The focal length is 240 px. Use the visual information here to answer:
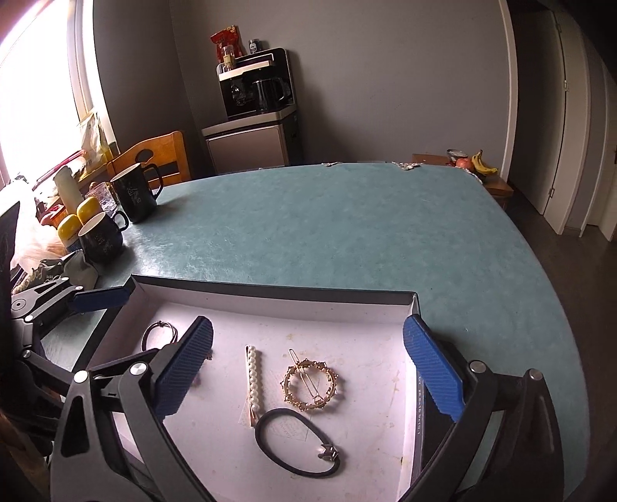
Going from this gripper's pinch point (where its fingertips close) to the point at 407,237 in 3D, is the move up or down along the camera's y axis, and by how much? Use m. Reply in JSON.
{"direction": "up", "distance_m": 0.056}

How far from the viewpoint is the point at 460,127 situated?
987 millimetres

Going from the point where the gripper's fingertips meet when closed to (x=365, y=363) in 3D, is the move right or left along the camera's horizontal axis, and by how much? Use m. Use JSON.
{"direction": "right", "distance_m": 0.044}

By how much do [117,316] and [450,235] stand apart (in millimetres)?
406

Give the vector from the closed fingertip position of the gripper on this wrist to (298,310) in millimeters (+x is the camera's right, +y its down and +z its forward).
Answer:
(-7, 11, 63)

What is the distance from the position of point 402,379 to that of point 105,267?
1.577 feet

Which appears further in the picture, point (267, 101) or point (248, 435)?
point (267, 101)

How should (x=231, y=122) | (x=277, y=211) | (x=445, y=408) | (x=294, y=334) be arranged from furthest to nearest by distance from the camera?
(x=231, y=122)
(x=277, y=211)
(x=294, y=334)
(x=445, y=408)

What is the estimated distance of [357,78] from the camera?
3.181 feet

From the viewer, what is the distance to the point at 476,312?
6.76 inches

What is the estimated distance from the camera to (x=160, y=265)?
0.983 ft

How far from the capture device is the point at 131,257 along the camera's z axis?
1.089 ft

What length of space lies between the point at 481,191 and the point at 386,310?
33.3 centimetres

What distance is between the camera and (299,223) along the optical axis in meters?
0.32

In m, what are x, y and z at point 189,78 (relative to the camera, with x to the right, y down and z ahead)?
(-0.729, -1.101, 1.061)

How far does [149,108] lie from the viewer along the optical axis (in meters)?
0.89

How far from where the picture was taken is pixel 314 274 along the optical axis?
0.24 m

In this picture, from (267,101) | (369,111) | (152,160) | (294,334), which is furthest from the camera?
(369,111)

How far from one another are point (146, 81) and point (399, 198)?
1390 millimetres

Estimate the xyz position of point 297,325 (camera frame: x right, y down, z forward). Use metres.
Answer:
(-0.007, 0.061, 0.196)

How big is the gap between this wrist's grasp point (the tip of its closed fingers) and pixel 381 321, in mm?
81

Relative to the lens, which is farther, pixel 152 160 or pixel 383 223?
pixel 152 160

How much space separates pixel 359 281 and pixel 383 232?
3.37 inches

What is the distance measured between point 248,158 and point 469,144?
1240mm

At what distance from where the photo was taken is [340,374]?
0.16 metres

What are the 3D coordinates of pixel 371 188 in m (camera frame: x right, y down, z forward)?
(0.108, -0.107, 0.369)
